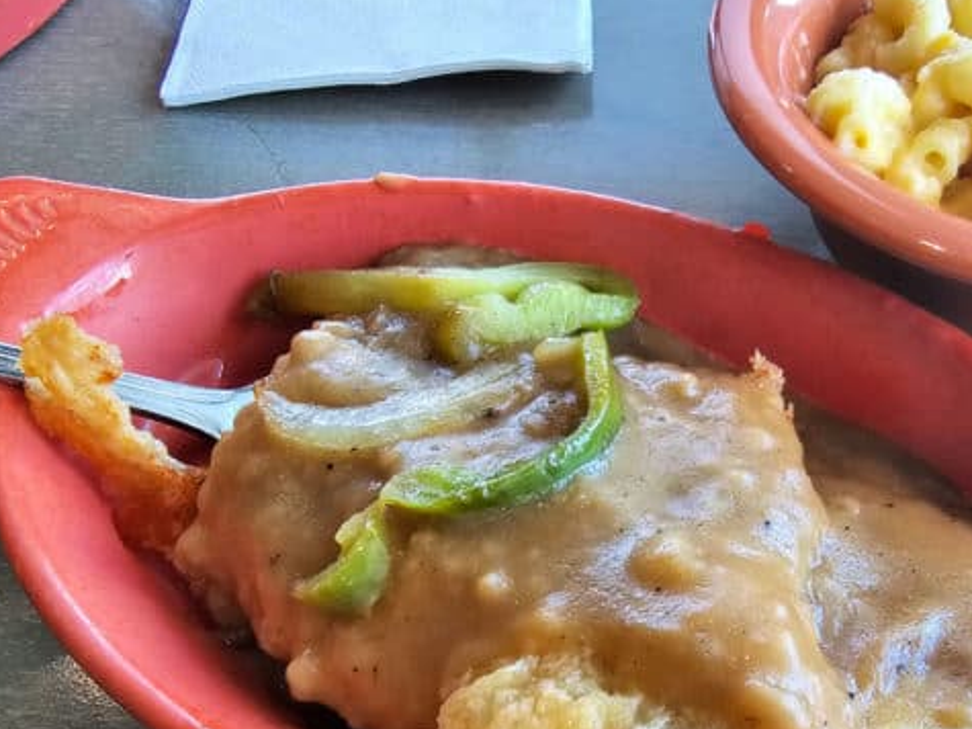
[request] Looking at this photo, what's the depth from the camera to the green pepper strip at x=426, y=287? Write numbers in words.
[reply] twelve inches
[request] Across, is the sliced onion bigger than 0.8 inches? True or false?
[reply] false
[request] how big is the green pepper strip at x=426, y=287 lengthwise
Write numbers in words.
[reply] three inches
